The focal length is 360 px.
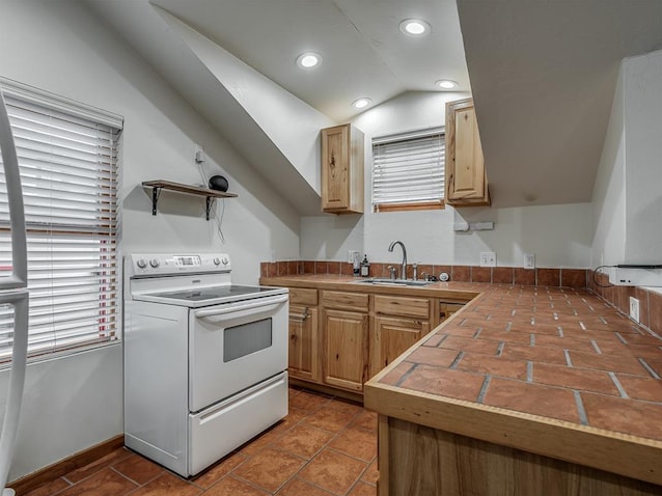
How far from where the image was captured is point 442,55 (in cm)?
228

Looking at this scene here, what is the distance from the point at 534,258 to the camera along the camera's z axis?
260 cm

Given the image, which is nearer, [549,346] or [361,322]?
[549,346]

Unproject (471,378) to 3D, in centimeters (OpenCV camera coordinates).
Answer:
(30, 28, 76)

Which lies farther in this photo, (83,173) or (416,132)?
(416,132)

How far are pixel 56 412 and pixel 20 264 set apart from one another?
1.00 m

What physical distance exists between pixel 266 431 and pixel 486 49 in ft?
7.73

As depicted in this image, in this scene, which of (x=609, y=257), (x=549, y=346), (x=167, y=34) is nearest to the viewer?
(x=549, y=346)

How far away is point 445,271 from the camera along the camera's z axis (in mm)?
2898

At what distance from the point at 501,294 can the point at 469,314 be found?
2.64 feet

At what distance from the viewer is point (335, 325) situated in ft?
9.01

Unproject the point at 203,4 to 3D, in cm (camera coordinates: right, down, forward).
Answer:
(-67, -128, 189)

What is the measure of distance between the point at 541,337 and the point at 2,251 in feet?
7.23

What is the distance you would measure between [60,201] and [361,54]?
199 centimetres

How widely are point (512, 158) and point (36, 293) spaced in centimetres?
263

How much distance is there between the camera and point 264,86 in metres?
2.60

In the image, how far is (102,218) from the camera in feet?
6.66

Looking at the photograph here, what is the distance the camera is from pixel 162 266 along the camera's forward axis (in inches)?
87.9

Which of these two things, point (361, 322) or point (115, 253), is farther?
point (361, 322)

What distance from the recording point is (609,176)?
1617mm

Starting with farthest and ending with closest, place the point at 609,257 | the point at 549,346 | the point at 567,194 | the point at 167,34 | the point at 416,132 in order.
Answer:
1. the point at 416,132
2. the point at 567,194
3. the point at 167,34
4. the point at 609,257
5. the point at 549,346

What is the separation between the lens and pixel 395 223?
314cm

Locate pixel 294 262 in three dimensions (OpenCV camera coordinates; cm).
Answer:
(-36, 14, 351)
